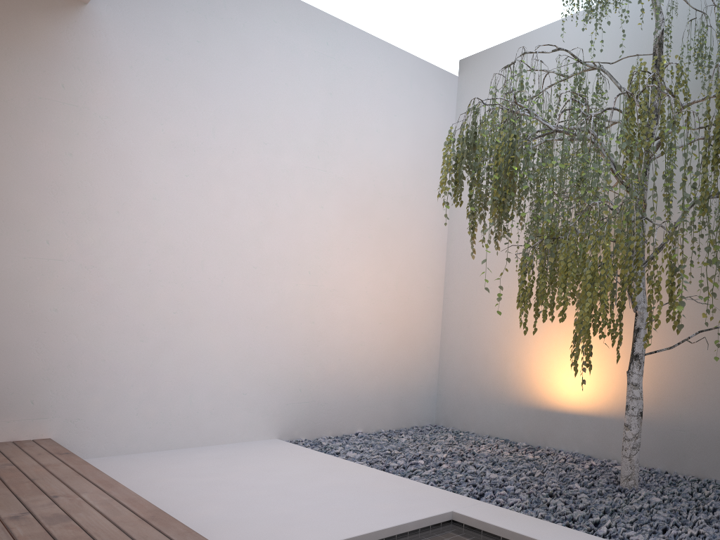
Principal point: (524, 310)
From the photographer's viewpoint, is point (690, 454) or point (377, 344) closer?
point (690, 454)

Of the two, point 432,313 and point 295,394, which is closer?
point 295,394

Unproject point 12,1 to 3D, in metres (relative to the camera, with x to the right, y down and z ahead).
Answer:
(-2.75, -1.64, 3.13)

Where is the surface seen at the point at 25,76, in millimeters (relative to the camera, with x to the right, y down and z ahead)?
(-2713, -1251, 3174)

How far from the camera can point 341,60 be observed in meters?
4.60

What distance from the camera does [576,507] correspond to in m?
2.97

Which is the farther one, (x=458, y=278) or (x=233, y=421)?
(x=458, y=278)

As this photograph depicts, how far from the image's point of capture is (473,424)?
504cm

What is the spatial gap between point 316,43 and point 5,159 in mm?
2127

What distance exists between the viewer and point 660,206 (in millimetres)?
4025

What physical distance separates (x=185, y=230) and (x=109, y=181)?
48 cm

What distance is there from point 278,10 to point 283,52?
0.95ft

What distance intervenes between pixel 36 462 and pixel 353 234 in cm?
252

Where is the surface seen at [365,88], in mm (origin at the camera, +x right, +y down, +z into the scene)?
(-1328, -1788, 4767)

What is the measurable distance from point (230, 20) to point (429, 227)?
6.95 feet

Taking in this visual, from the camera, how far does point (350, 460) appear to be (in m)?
3.80

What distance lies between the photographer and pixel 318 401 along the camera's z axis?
450 centimetres

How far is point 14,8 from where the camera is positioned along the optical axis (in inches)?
123

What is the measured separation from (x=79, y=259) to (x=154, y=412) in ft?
3.29

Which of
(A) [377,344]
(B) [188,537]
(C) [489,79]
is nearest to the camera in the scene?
(B) [188,537]

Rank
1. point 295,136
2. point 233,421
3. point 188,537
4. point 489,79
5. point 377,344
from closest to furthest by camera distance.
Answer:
1. point 188,537
2. point 233,421
3. point 295,136
4. point 377,344
5. point 489,79

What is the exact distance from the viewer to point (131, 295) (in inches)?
140

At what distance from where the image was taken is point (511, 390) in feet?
15.7
